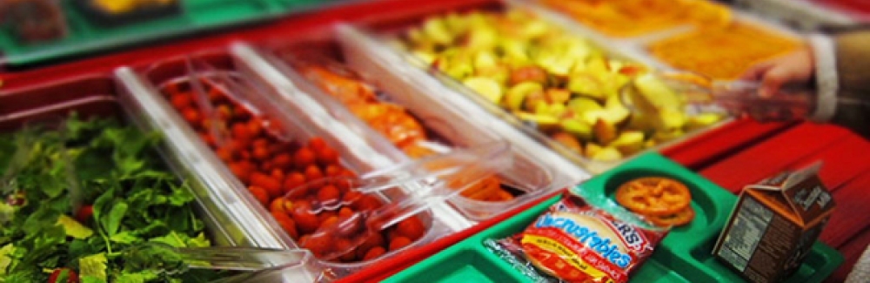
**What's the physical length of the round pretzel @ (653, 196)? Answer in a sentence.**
A ruler laid along the round pretzel @ (653, 196) would read about 72 millimeters.

